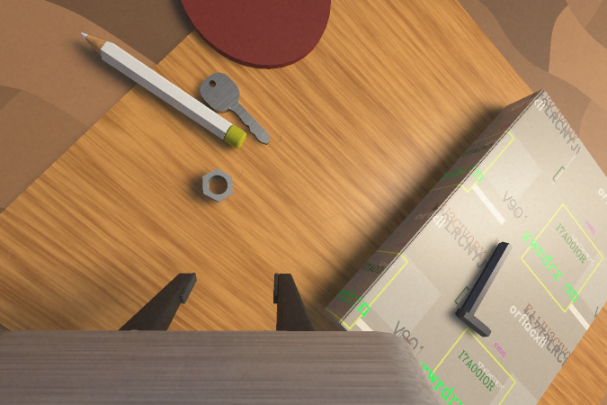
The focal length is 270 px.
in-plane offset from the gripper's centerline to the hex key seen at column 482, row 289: right 13.9 centimetres and down 2.9 centimetres
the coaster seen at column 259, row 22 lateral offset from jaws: right 0.7 centimetres
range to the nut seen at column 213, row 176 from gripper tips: 6.3 centimetres
